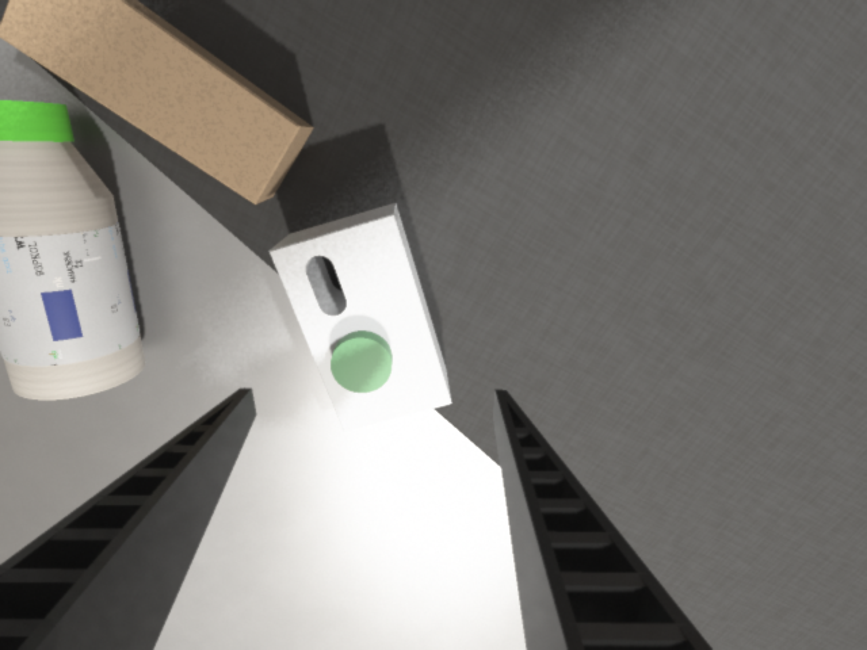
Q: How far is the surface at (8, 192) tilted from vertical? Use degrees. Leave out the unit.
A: 60
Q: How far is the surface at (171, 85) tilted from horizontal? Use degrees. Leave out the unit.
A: 0
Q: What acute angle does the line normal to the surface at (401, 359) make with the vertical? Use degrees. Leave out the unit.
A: 0
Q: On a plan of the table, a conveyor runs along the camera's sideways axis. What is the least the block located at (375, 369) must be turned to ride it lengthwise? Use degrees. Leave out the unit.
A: 74
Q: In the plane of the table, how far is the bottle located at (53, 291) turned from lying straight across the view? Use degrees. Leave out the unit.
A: 88
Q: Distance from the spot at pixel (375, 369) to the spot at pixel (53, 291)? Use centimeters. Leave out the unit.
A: 12
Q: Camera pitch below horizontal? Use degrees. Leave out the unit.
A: 69
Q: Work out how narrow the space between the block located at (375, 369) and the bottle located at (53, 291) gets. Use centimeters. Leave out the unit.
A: 6
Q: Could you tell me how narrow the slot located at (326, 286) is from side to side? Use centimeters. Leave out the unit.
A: 1
